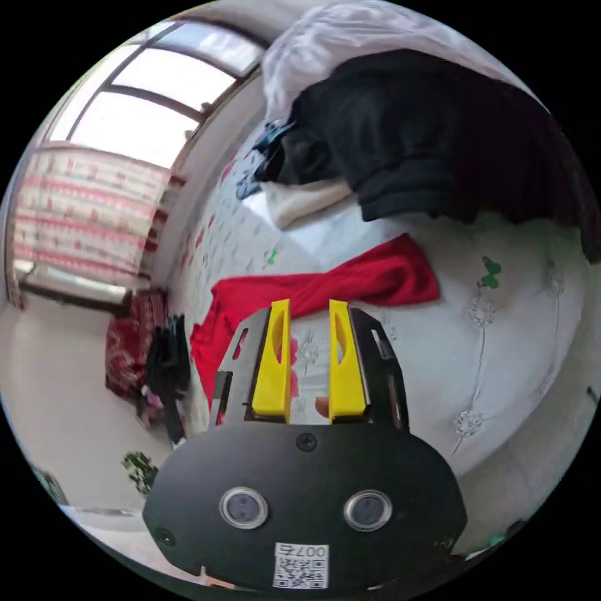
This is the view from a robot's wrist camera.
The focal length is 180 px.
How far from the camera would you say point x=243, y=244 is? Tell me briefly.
It's roughly 21.1 inches from the lens.
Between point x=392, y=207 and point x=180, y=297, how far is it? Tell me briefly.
Close to 53.7 inches.
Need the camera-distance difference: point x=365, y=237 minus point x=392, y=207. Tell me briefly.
Approximately 4.4 inches.
